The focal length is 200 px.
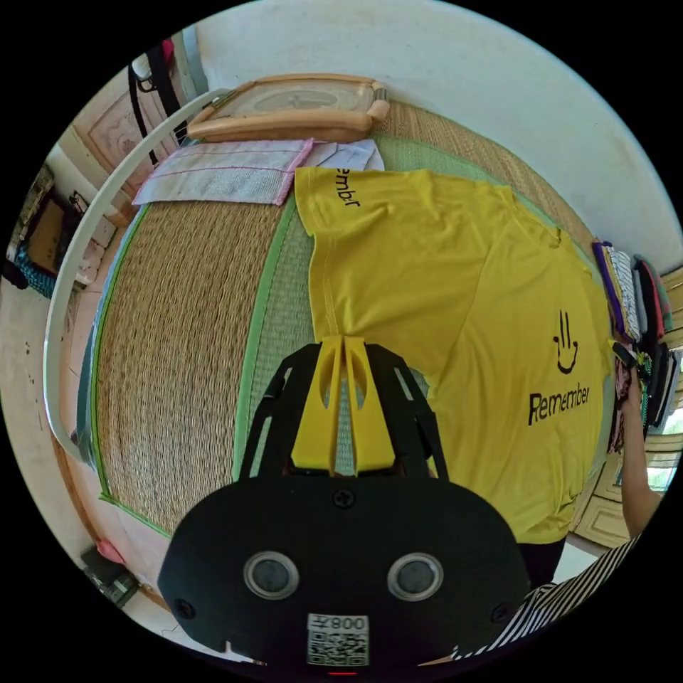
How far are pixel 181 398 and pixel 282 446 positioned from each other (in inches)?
6.96

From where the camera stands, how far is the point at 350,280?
0.186 metres

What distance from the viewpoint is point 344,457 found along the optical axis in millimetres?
172

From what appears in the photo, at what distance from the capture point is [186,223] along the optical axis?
17.7 centimetres

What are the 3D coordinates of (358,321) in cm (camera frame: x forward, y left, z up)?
(18.0, -1.2, 2.2)

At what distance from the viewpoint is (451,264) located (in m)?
0.202

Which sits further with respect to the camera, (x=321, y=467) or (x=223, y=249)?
(x=223, y=249)

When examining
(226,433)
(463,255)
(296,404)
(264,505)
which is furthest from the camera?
(463,255)

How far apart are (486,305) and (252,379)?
26.8cm

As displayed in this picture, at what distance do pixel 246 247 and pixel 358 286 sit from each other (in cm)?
12.8

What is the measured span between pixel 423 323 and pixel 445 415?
96 mm

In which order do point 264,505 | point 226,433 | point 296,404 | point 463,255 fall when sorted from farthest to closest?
point 463,255
point 226,433
point 296,404
point 264,505

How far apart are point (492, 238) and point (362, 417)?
0.305 m

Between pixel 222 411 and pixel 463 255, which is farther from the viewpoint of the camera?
pixel 463 255

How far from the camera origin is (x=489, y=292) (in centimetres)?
20.4

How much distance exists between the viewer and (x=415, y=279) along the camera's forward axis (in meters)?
0.194

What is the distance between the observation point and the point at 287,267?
184mm

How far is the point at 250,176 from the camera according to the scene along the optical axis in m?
0.176

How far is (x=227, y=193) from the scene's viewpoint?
0.582ft

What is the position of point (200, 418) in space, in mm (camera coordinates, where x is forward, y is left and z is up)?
(161, 145, -73)

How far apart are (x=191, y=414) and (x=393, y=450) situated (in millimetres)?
202

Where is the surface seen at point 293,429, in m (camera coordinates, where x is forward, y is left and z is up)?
(0.070, 0.020, -0.032)

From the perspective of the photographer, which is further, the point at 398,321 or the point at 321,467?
the point at 398,321
